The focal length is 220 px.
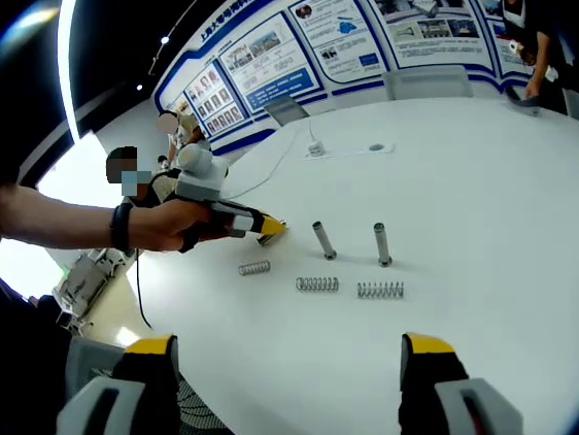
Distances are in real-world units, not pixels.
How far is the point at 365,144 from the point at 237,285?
0.461 meters

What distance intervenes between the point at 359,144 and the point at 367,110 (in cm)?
41.3

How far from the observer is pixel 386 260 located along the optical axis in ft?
0.752

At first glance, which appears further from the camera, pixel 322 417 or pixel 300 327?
pixel 300 327

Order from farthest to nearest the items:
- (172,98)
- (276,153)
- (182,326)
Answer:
1. (172,98)
2. (276,153)
3. (182,326)

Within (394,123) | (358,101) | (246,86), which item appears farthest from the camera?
(246,86)

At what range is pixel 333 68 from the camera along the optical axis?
5.925ft

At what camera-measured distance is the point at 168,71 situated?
2841mm

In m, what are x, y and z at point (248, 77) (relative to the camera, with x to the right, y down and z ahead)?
(-0.520, -1.817, 2.356)

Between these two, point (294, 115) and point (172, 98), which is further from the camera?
point (172, 98)

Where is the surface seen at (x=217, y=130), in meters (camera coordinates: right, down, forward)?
(-1.204, -1.495, 3.342)

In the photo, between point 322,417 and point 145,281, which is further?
point 145,281

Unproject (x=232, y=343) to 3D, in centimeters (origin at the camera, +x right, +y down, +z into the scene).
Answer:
(-7.3, 15.7, 23.2)

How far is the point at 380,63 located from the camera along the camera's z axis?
4.975ft

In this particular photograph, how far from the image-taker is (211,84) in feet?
8.780

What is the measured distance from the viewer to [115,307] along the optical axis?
205.4cm

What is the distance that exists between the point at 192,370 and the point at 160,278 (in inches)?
12.16

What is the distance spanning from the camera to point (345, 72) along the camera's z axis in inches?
70.01

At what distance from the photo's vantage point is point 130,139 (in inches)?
134.77

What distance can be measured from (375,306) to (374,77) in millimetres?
2189

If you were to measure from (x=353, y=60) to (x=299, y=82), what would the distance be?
698 millimetres

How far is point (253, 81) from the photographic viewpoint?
2.371m

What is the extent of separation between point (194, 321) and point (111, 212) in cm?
20.8
